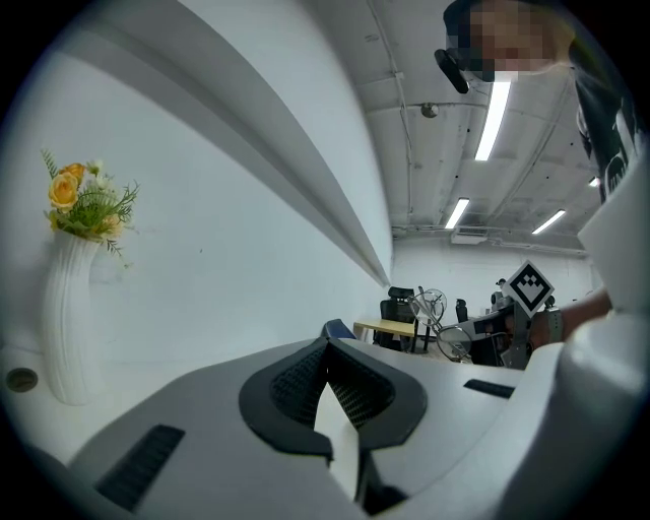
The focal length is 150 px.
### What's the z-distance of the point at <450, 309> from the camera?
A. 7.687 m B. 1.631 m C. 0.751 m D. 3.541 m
D.

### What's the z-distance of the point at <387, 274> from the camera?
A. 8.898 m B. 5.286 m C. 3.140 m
C.

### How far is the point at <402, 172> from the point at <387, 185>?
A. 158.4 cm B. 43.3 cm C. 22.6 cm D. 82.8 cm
B.

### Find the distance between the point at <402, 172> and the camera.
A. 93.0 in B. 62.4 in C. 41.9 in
A.

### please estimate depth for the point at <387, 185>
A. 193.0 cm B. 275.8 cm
B.

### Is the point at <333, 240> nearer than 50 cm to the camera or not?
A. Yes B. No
B.

